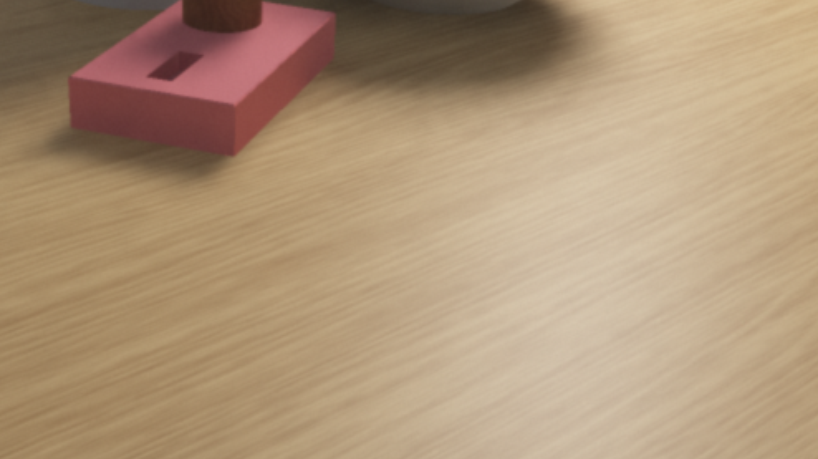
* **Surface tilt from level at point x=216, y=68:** 0°
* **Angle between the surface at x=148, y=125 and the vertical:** 0°
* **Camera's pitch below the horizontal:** 26°
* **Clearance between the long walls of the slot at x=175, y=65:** 0.8 cm
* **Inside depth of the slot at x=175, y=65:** 0.6 cm
